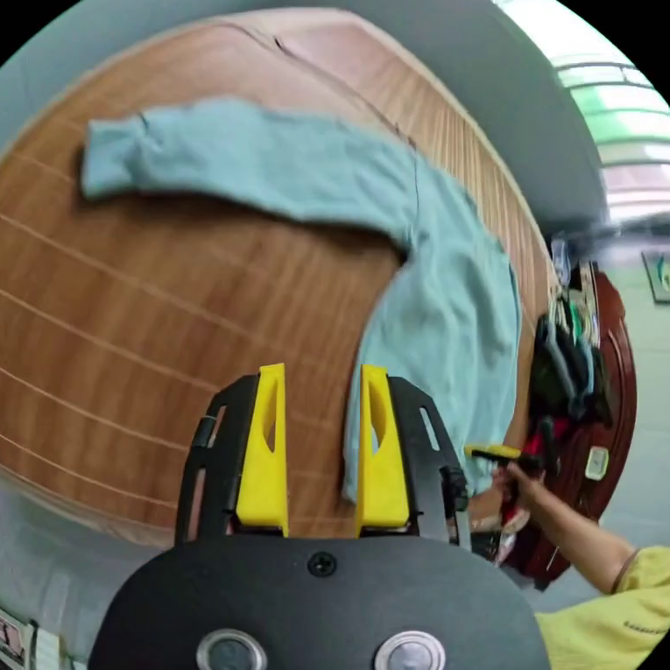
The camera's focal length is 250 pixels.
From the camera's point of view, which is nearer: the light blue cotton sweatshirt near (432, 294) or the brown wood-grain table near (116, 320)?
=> The brown wood-grain table is closer to the camera.
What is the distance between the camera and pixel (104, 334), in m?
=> 0.179 m.
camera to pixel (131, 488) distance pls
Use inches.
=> I'd say 6.6 in.
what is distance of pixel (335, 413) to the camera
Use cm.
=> Its depth is about 31.2 cm.
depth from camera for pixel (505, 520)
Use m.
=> Maybe 0.790 m.
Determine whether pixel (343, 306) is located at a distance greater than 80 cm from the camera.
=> no
